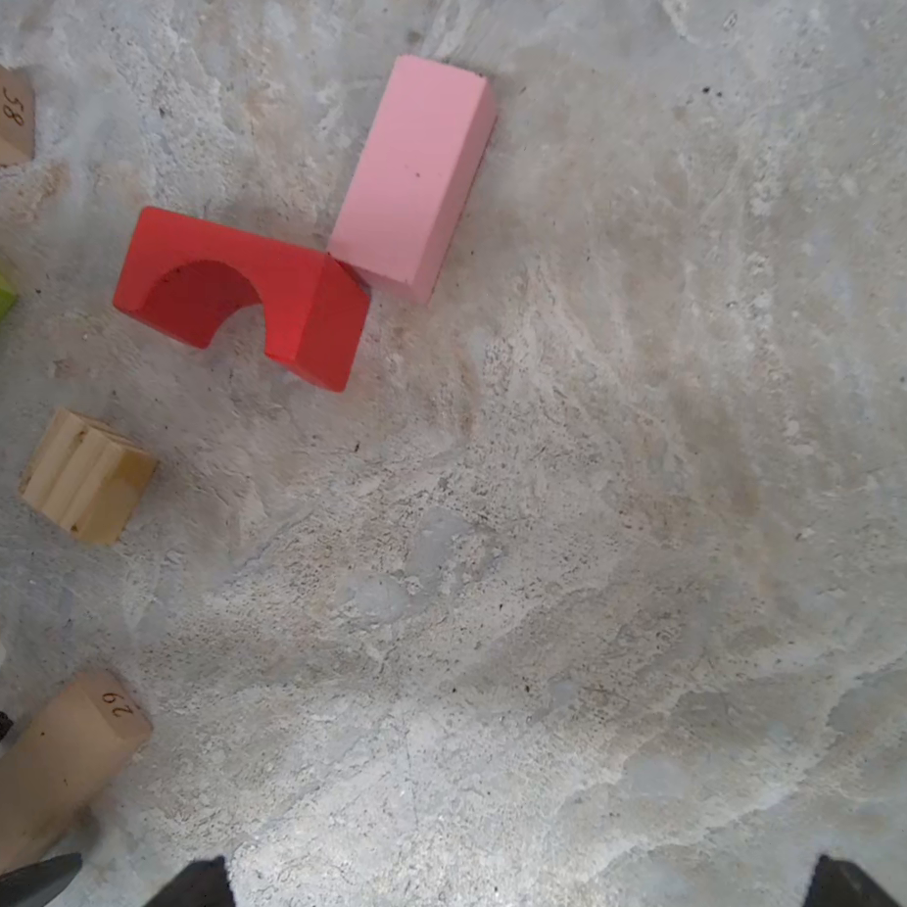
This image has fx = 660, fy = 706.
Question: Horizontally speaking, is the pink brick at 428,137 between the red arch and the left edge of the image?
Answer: no

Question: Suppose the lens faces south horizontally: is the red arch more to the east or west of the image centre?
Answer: east

